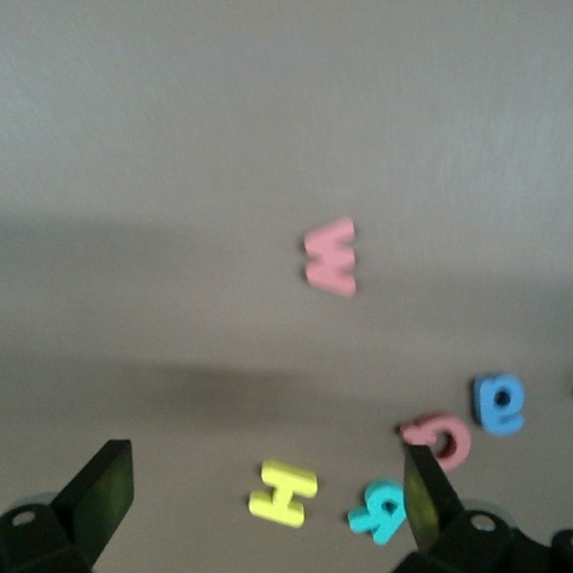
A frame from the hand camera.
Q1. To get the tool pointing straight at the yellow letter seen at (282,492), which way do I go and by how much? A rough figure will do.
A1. right 0 cm and down 5 cm

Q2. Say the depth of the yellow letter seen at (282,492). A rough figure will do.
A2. 25 cm

